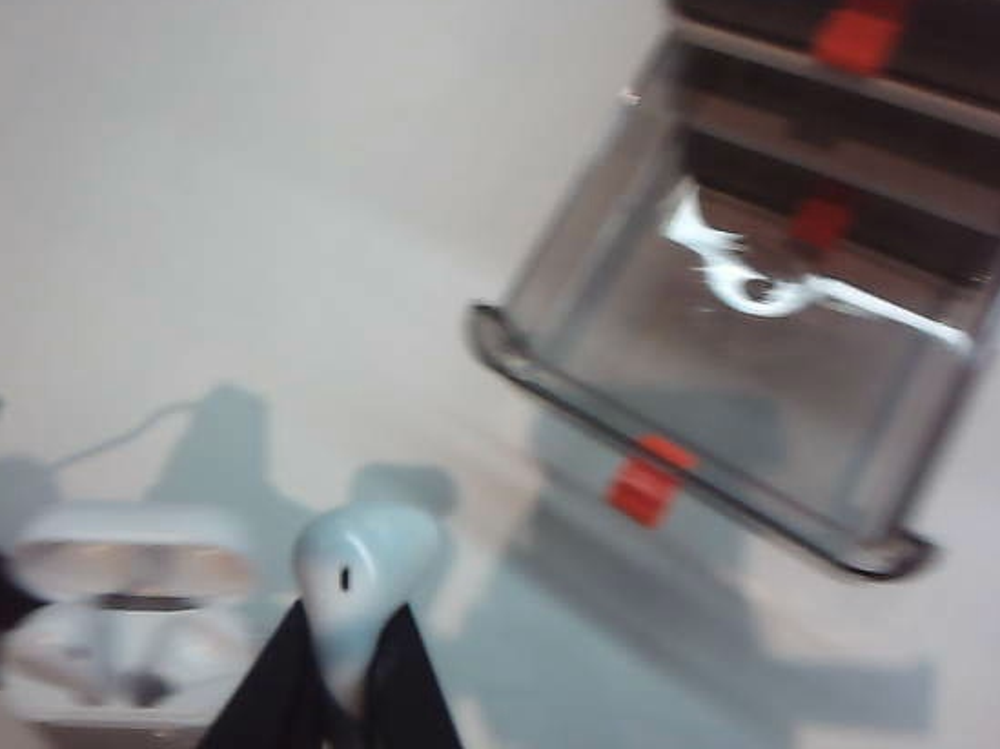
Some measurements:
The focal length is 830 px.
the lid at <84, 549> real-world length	4.0 cm
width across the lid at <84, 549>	1.6 cm
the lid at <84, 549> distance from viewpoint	14.9 cm
